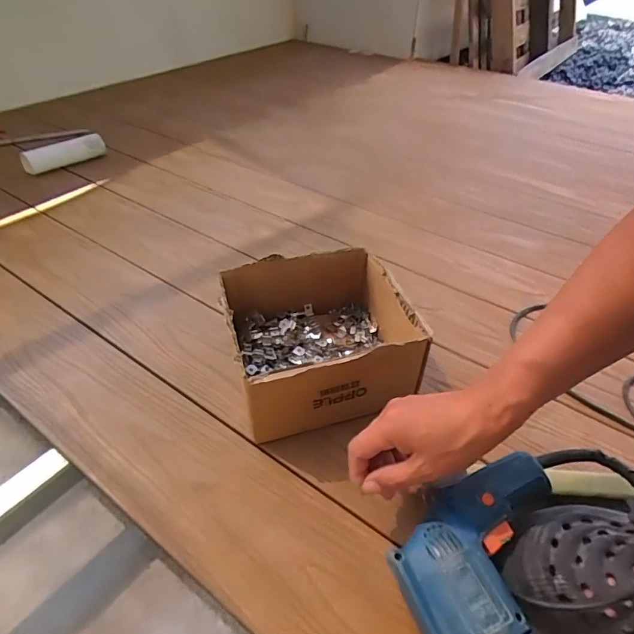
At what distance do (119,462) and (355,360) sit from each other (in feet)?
0.964

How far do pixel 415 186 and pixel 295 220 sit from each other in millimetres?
318

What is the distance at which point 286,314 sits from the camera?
0.660 m

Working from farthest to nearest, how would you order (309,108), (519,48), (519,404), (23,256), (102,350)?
1. (519,48)
2. (309,108)
3. (23,256)
4. (102,350)
5. (519,404)

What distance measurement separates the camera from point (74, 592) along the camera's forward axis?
568 millimetres

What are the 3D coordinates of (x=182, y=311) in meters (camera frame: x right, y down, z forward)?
(-0.208, -0.008, 0.714)

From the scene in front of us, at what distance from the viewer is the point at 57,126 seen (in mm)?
1245

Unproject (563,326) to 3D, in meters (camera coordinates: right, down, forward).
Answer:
(0.204, 0.008, 0.381)

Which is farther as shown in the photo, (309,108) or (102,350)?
(309,108)

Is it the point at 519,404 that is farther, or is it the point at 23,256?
the point at 23,256

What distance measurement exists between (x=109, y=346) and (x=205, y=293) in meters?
0.165

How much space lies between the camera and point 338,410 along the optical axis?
1.787ft

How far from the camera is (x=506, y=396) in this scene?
1.268 ft

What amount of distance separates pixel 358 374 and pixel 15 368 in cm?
45.6

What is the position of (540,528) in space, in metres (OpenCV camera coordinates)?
(0.211, 0.199, 0.436)

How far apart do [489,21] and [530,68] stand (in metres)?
0.248

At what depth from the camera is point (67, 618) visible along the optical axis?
55.6 centimetres

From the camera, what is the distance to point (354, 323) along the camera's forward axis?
0.665 m

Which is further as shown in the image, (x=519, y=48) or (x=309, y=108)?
(x=519, y=48)

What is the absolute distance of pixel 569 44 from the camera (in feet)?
7.366

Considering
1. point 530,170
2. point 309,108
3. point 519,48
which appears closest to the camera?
point 530,170

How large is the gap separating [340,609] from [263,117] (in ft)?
4.080

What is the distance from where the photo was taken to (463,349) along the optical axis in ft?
2.154
